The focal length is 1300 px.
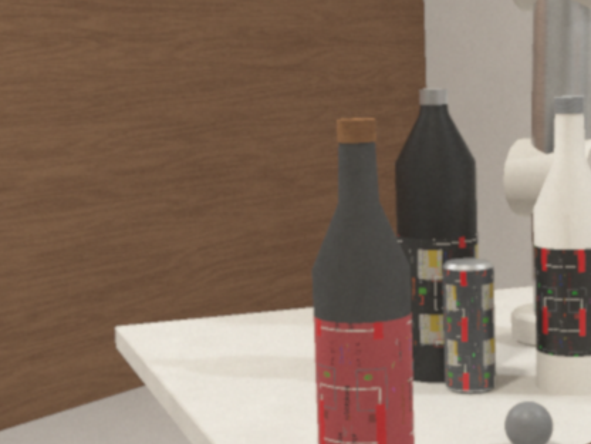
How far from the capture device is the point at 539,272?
4.346 feet

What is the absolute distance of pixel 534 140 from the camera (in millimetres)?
1538

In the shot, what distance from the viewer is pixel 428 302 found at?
1378 mm

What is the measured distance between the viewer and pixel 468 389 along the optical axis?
1.333 meters

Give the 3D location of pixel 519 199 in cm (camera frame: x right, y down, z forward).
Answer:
(26.7, -2.6, 154.3)

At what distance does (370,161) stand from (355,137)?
2.2 centimetres

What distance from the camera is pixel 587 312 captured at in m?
1.304

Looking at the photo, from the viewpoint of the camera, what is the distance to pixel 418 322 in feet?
4.549

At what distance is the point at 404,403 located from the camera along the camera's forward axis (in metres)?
0.998

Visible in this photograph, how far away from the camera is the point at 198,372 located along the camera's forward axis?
1.483 m

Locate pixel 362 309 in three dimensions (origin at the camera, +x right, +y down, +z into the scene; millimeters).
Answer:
(51, 65, 976)

